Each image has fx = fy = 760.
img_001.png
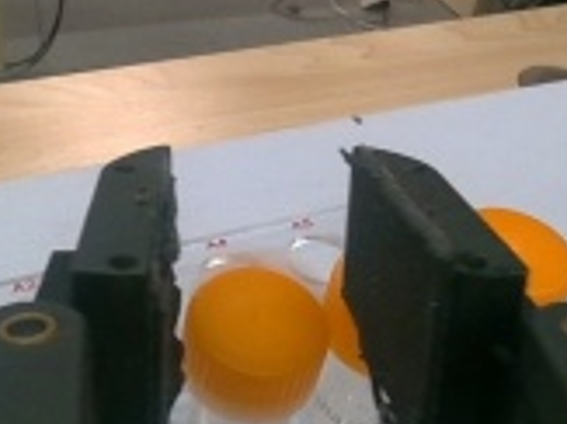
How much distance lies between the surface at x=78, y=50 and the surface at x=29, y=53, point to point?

Around 10.7 cm.

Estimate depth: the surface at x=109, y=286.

Roughly 7.5 cm from the viewpoint.

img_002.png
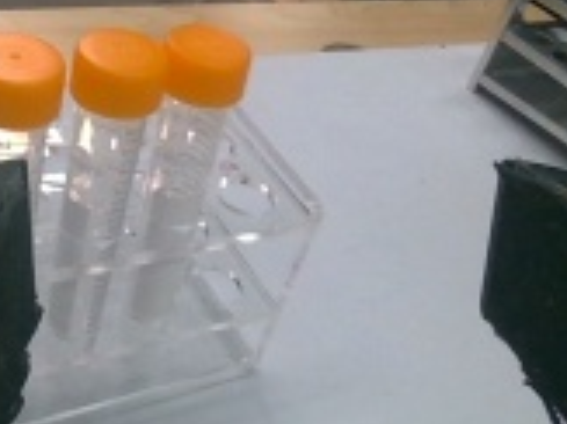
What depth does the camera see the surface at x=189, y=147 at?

Around 18.3 cm.

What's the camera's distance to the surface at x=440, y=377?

Looks like 28.6 cm.

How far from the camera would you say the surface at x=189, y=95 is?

The depth is 17.0 cm.

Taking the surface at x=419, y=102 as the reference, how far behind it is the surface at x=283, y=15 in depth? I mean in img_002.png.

Just about 8.9 cm.

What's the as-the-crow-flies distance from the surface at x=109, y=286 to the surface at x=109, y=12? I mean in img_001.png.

Estimated: 179.6 cm.

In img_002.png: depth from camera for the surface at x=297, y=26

Depth: 52.9 cm.

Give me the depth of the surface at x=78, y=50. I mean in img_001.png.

Approximately 161.9 cm.

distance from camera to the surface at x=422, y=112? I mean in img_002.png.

Maybe 43.7 cm.

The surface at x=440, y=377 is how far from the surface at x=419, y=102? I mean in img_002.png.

I'd say 20.3 cm.

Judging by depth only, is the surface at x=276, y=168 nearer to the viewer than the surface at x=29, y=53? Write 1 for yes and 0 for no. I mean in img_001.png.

1

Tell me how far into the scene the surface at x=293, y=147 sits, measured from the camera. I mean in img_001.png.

The depth is 33.9 cm.

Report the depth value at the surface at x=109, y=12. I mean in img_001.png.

175.8 cm or so.

